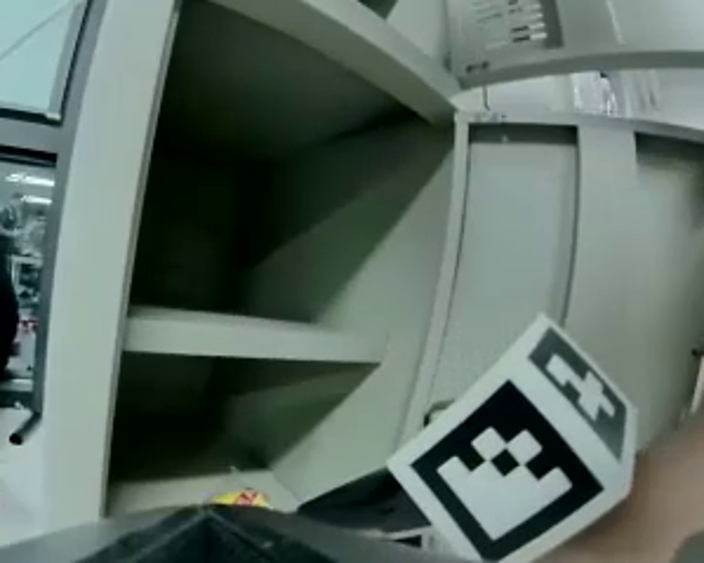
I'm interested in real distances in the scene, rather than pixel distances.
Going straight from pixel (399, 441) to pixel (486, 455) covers 21 cm.
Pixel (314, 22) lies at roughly 21 cm from the camera.
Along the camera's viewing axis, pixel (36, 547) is 4 cm out.
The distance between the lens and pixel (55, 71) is 59 cm.
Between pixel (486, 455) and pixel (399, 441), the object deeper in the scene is pixel (399, 441).
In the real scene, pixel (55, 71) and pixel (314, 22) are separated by 81 cm, point to point.
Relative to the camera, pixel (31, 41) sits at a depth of 55 cm.
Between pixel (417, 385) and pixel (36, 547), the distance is 29 cm.
